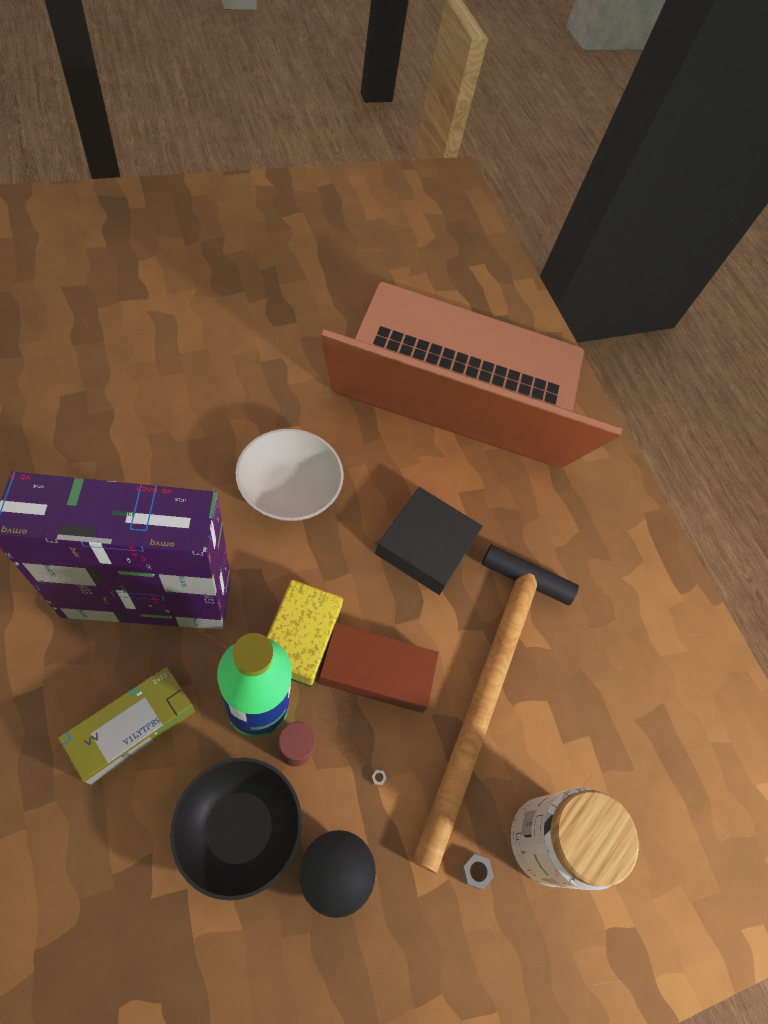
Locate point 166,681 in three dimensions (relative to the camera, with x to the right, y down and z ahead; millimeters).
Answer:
(-208, 162, 621)

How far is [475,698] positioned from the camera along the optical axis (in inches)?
26.41

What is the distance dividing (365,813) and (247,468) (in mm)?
393

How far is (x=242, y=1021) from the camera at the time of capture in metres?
0.535

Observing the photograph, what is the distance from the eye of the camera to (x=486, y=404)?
693mm

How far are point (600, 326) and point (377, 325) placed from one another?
4.024 ft

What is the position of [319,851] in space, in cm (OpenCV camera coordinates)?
(-5.5, 28.8, 55.1)

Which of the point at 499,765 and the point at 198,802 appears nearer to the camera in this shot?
the point at 198,802

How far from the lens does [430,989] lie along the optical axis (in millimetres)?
564

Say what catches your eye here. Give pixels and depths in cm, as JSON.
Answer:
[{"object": "cylinder", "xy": [296, 743], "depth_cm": 59.7}, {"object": "jar", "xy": [575, 840], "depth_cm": 53.2}]

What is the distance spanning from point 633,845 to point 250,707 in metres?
0.336

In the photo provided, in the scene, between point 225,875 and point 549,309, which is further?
point 549,309

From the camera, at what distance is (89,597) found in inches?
24.01

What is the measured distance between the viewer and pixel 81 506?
1.696ft

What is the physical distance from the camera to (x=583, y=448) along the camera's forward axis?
2.406ft

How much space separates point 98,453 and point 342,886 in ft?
1.746

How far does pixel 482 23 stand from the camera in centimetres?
277.5

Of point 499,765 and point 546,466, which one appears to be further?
point 546,466
